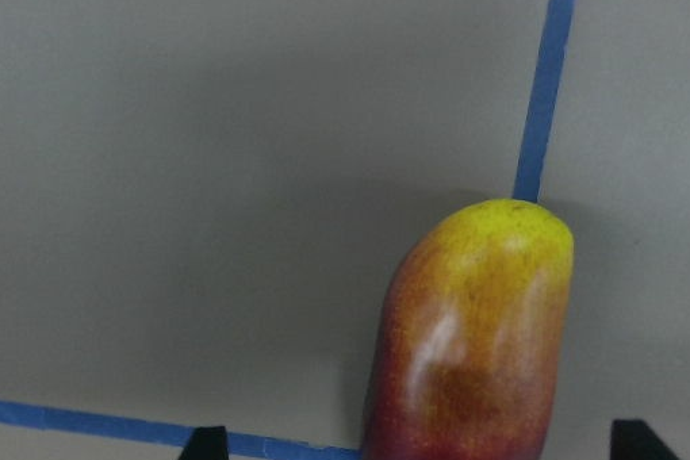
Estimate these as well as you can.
The horizontal offset in the image from the tool tip to the mango is 16 millimetres right.
Moving straight along its axis, the tool tip reaches the level of the mango after 33 millimetres.
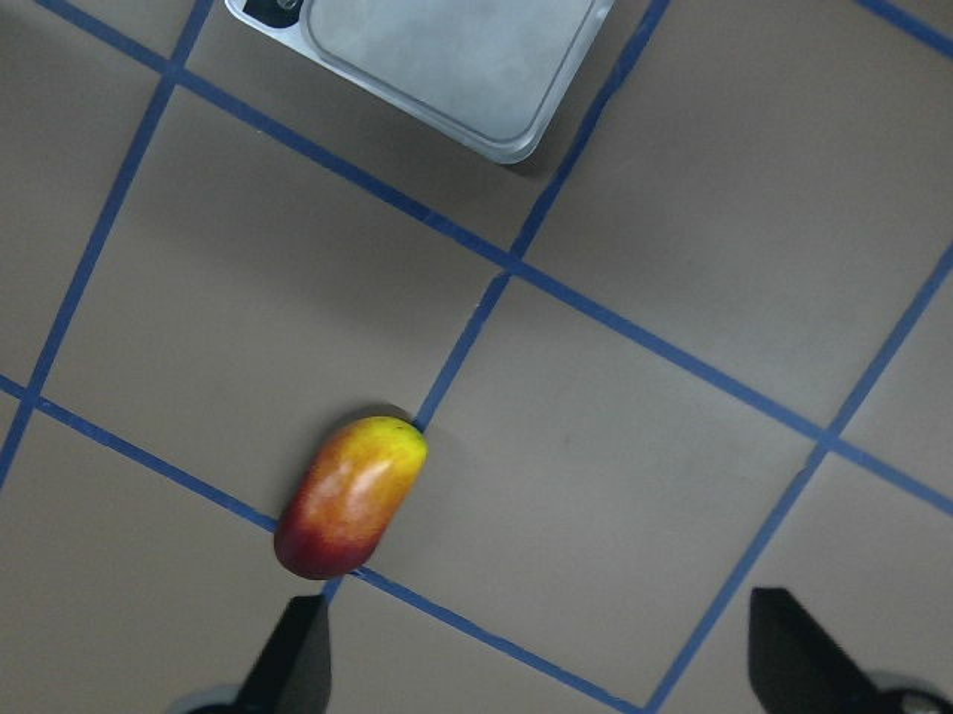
The horizontal offset in the image from the tool tip to the mango is 85 millimetres left.
Moving straight along its axis, the tool tip reaches the level of the mango after 247 millimetres.
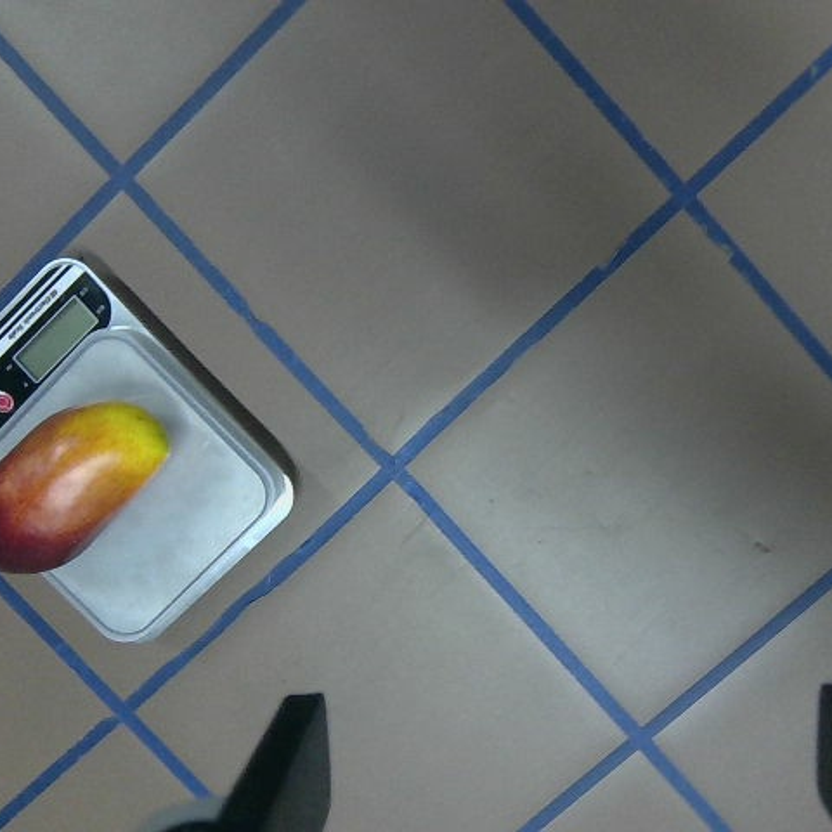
The horizontal offset in the image from the tool tip to the mango is 248 millimetres left.
Moving straight along its axis, the tool tip reaches the level of the mango after 256 millimetres.
